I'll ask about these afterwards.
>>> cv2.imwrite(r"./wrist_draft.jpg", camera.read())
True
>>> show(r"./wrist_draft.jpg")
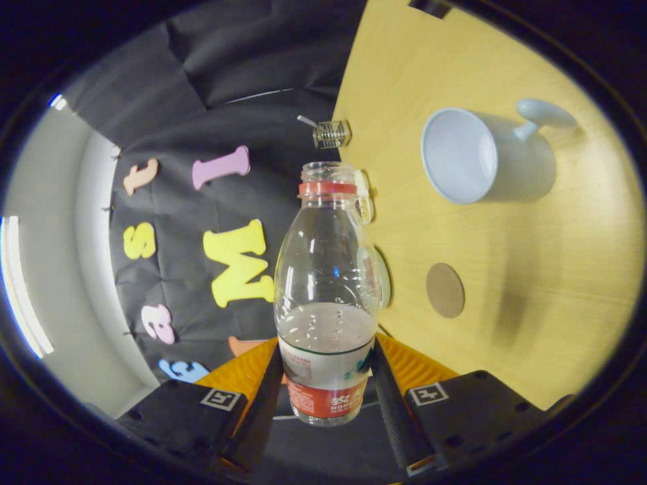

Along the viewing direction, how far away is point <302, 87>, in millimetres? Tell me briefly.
Depth: 709 mm.
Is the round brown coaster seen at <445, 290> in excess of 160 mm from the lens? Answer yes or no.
Yes
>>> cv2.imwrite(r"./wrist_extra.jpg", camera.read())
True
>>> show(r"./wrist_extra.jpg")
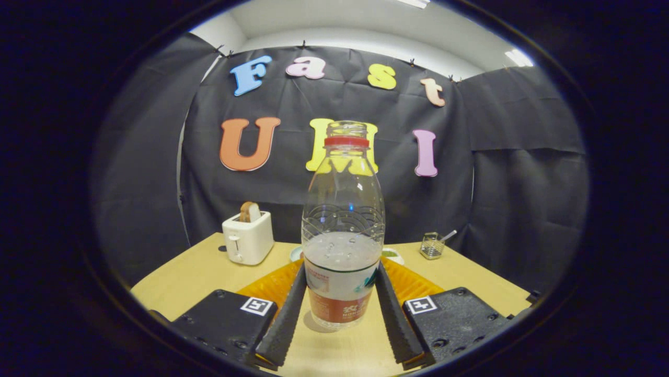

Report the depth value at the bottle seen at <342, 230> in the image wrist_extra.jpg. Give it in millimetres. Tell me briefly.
Around 101 mm.
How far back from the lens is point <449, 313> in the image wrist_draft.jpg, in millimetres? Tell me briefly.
Roughly 258 mm from the viewpoint.
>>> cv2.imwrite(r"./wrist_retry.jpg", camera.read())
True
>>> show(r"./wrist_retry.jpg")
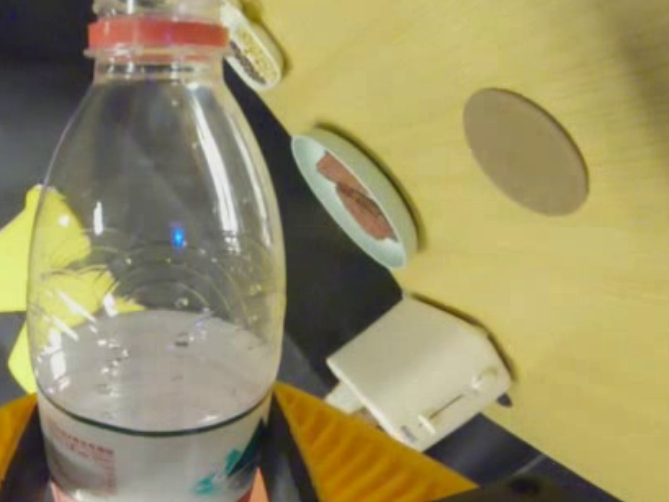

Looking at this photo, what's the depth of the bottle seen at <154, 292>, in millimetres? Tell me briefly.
Roughly 98 mm.
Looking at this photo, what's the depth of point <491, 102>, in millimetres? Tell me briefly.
Approximately 308 mm.
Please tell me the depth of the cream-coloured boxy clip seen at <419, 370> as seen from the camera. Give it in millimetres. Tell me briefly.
Depth: 609 mm.
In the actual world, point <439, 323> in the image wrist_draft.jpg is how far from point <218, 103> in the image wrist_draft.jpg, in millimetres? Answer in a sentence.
The distance is about 1183 mm.
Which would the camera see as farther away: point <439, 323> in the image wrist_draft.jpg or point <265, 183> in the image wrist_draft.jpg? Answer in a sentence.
I think point <265, 183> in the image wrist_draft.jpg.
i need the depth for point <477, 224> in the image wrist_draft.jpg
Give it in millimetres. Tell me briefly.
Looks like 189 mm.
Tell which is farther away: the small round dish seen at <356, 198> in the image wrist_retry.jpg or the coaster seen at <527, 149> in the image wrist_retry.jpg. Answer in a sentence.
The small round dish lies farther out.
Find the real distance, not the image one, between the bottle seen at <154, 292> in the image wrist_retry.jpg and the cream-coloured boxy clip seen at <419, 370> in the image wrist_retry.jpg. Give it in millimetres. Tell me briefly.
Close to 552 mm.
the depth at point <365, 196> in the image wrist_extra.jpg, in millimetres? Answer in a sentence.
It's about 105 mm away.
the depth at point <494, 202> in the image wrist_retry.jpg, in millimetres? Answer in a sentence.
It's roughly 396 mm from the lens.
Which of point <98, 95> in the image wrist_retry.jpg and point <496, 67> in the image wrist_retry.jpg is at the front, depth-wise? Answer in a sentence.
That would be point <98, 95> in the image wrist_retry.jpg.
